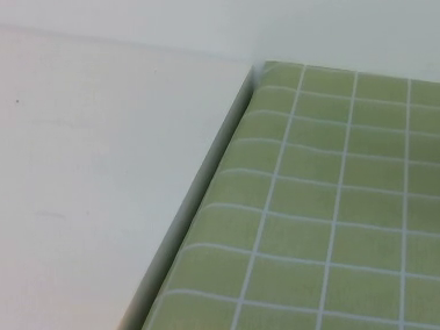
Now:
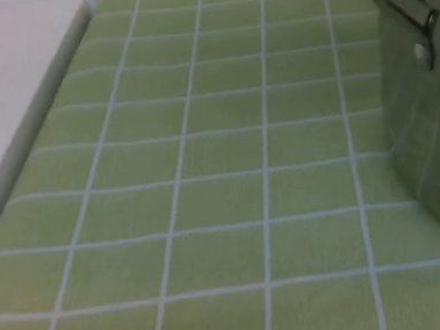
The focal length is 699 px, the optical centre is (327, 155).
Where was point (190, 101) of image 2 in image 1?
[342, 190]
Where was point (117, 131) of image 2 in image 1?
[279, 204]
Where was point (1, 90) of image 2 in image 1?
[183, 138]
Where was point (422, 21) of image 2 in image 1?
out of view
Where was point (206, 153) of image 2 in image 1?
[352, 244]
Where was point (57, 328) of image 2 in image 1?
out of view
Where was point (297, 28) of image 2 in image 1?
[438, 142]
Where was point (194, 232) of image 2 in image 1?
[340, 317]
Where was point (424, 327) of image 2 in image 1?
out of view
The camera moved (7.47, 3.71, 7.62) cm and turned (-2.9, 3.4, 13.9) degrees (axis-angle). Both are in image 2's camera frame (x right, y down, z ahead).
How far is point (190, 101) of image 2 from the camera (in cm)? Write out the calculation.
Match in image 1: (342, 190)
Lens distortion: small
Without the rotation = (342, 190) rotated by (2.9, -3.4, -13.9) degrees = (305, 155)
Disparity in x = 305 - 190 = 115 px
Pixels from centre = 305 - 327 = -22 px
Depth = (focal length * move right - pixels from centre * move ahead) / disparity = (699 * 7.47 - (-22) * 7.62) / 115 = (5221.53 - (-167.64)) / 115 = 5389.17 / 115 = 46.9 cm
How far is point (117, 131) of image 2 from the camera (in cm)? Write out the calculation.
Match in image 1: (279, 204)
Lens distortion: small
Without the rotation = (279, 204) rotated by (2.9, -3.4, -13.9) degrees = (247, 184)
Disparity in x = 247 - 117 = 130 px
Pixels from centre = 247 - 327 = -80 px
Depth = (focal length * move right - pixels from centre * move ahead) / disparity = (699 * 7.47 - (-80) * 7.62) / 130 = (5221.53 - (-609.6)) / 130 = 5831.13 / 130 = 44.9 cm
